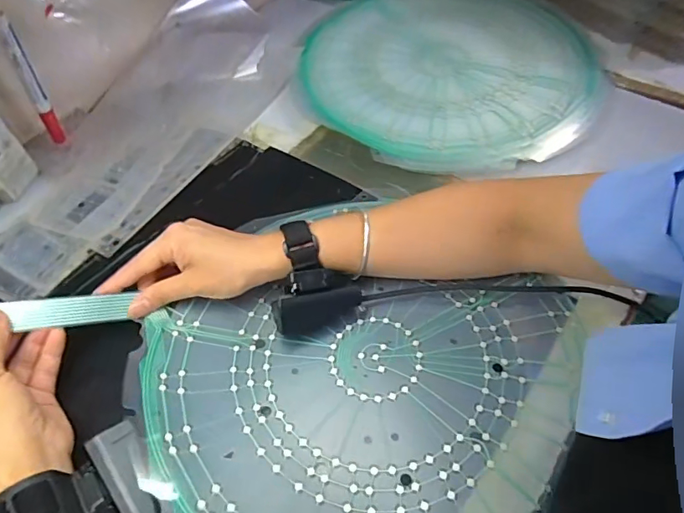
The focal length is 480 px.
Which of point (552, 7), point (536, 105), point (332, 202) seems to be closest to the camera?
point (332, 202)

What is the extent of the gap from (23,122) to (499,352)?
56.8 centimetres

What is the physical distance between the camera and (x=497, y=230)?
38.7cm

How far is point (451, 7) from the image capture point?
679 millimetres

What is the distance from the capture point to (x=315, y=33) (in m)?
0.666

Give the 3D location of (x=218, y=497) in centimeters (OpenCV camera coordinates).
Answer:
(-7.9, 15.5, 30.2)

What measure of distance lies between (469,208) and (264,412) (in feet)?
0.745

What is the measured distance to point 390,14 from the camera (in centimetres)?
68.1

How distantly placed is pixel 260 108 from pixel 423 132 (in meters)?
0.212

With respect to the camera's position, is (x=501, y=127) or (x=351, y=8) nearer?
(x=501, y=127)

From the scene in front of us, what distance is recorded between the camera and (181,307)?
405 millimetres

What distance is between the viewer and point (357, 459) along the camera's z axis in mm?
332

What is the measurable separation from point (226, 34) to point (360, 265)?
17.78 inches

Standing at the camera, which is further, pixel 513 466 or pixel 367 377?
pixel 367 377

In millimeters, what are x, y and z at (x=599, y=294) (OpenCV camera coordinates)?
(217, 33, 402)

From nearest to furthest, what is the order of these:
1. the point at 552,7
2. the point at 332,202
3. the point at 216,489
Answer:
the point at 216,489, the point at 332,202, the point at 552,7

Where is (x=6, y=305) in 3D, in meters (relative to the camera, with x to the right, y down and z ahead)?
(-0.249, 0.037, 0.355)

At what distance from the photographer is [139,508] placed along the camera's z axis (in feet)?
0.948

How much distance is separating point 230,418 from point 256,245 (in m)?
0.135

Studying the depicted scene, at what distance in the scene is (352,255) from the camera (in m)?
0.400

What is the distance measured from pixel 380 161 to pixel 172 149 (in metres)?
0.246

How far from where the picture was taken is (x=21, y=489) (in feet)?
0.893

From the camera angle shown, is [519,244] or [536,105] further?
[536,105]
